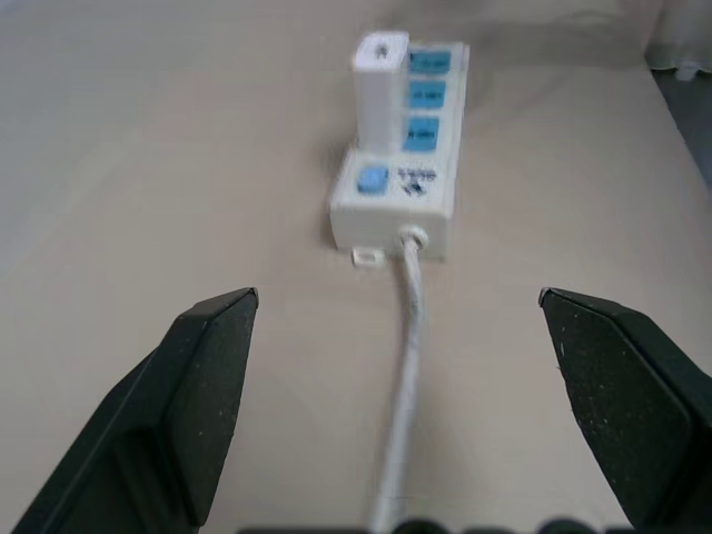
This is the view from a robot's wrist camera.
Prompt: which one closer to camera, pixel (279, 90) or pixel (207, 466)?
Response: pixel (207, 466)

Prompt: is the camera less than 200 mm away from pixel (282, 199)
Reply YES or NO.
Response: NO

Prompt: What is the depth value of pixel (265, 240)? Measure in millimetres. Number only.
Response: 231

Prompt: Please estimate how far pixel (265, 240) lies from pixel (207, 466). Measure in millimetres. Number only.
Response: 169

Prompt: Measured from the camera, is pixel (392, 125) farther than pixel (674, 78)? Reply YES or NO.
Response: NO

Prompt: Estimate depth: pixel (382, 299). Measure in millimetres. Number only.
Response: 203

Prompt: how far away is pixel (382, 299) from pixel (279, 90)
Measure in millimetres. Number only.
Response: 202

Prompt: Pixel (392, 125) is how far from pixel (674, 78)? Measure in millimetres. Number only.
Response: 235

